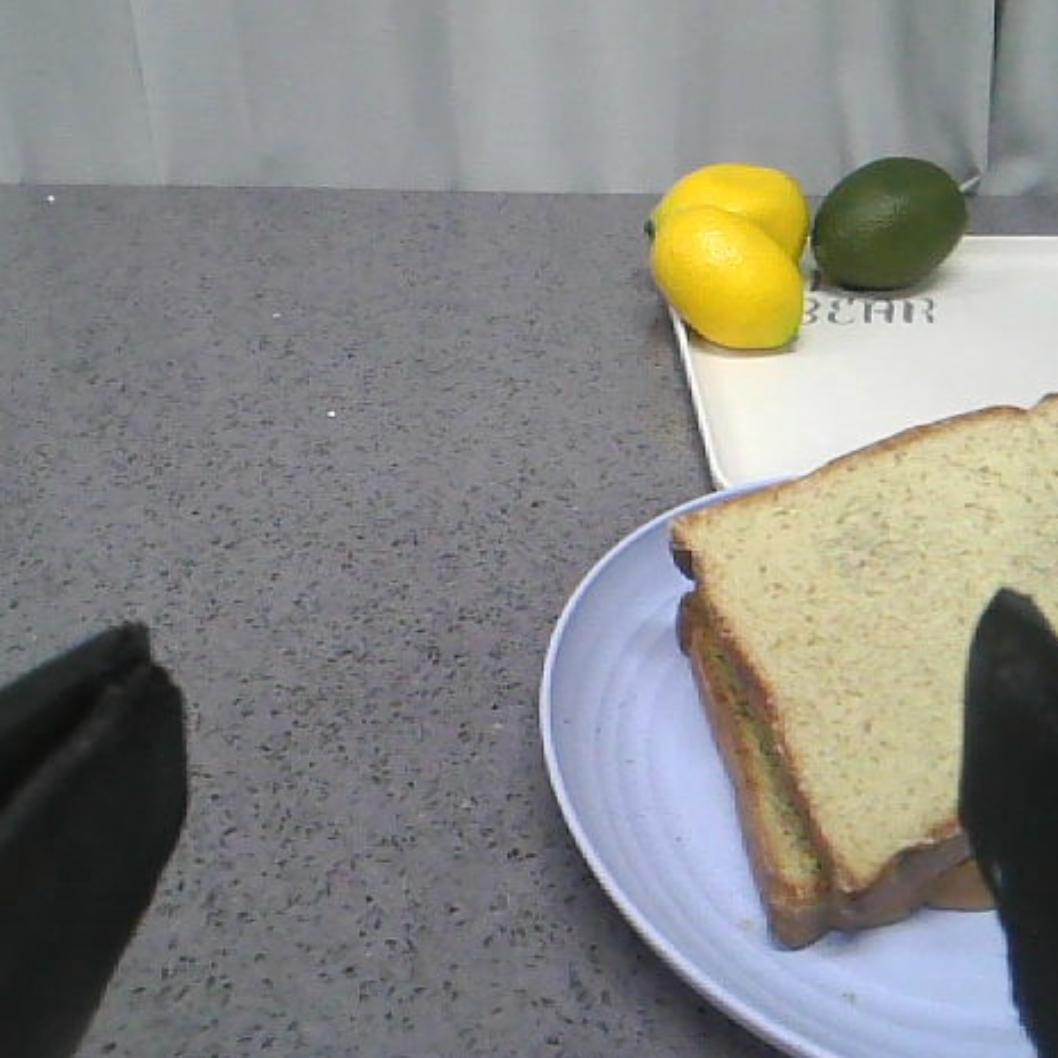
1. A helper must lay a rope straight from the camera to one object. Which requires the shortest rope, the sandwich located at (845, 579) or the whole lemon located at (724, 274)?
the sandwich
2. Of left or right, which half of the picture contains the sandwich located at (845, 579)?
right
